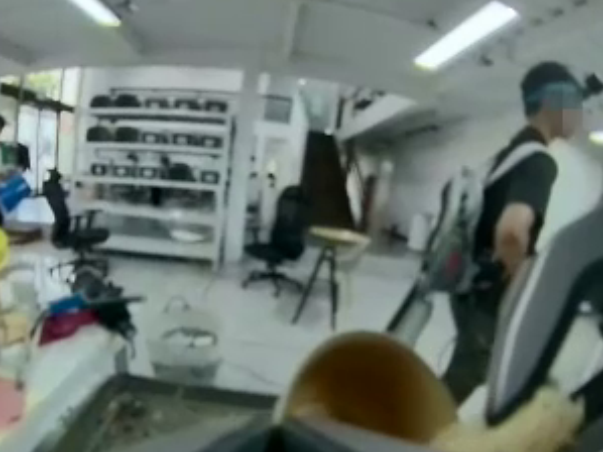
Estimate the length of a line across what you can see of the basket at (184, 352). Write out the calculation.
True size ~ 32.4 cm
Edge pixels: (148, 340), (218, 340)
Size in the image = 218 - 148 = 70 px
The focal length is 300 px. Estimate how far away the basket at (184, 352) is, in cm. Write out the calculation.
Distance from the camera = focal length * true size / size in the image = 300 * 32.4 / 70 = 138.9 cm
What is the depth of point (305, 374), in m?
0.127
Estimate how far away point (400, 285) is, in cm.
387.3
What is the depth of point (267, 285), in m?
3.362
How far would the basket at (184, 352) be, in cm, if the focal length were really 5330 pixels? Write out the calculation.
Distance from the camera = focal length * true size / size in the image = 5330 * 32.4 / 70 = 2467.0 cm
